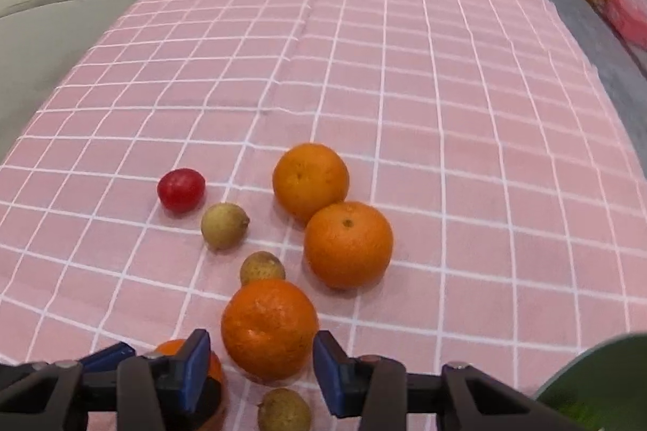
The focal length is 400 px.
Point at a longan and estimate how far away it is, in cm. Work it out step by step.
Position in the image: (283, 412)
Endpoints: (257, 414), (312, 411)
Size in the image = √((312 − 257)² + (414 − 411)²) = 55 px
Actual size ≈ 2.4 cm
Distance = focal length × actual size / size in the image = 400 × 2.4 / 55 = 17.5 cm
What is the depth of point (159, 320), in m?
0.22
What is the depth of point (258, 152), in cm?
27.6
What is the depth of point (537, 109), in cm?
27.2
